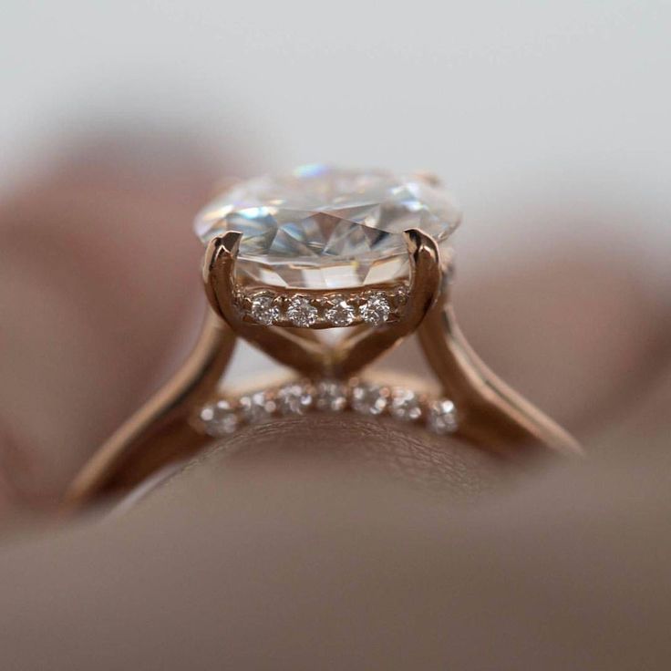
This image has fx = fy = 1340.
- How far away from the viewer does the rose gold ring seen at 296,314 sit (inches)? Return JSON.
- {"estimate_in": 1.5}
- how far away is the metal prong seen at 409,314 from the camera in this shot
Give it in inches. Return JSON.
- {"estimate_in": 1.5}
